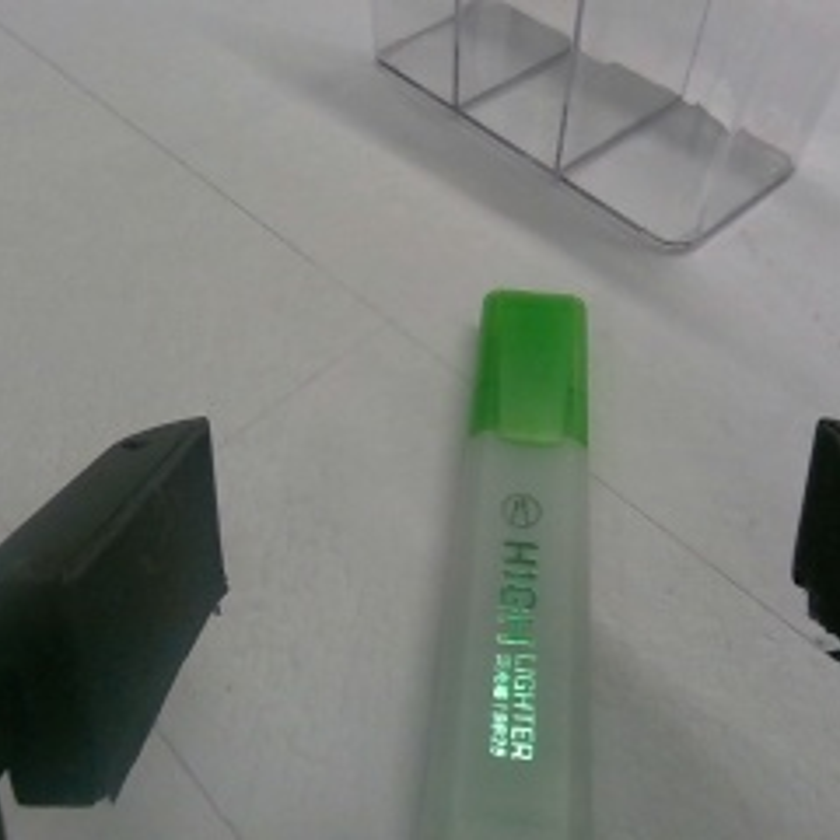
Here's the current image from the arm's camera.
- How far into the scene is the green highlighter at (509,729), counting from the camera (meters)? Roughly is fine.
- 0.12 m.
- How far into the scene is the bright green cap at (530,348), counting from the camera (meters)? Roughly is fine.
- 0.16 m.
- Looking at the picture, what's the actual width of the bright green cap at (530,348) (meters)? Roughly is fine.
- 0.02 m.
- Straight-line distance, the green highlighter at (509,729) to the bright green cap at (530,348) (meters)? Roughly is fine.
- 0.08 m.
